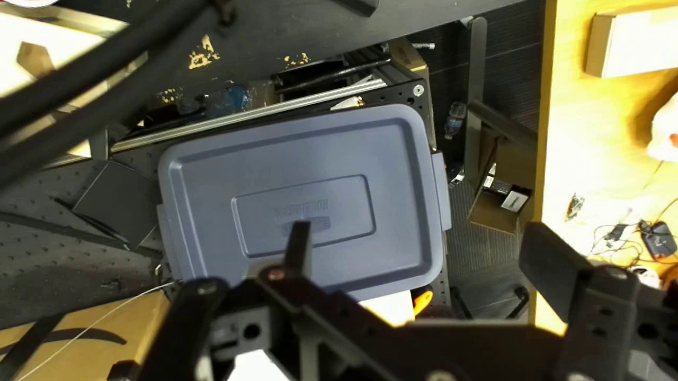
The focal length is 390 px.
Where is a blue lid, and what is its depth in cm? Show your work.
Location: (335, 170)
Endpoints: (163, 239), (446, 188)
Span in pixels = sqrt((446 - 163)^2 + (239 - 188)^2) = 288 px
Physical span ≈ 40.3 cm
Distance = focal length * physical span / span in pixels = 390 * 40.3 / 288 = 54.6 cm
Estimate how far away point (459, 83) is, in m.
1.40
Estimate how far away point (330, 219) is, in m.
0.54
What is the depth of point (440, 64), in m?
1.36
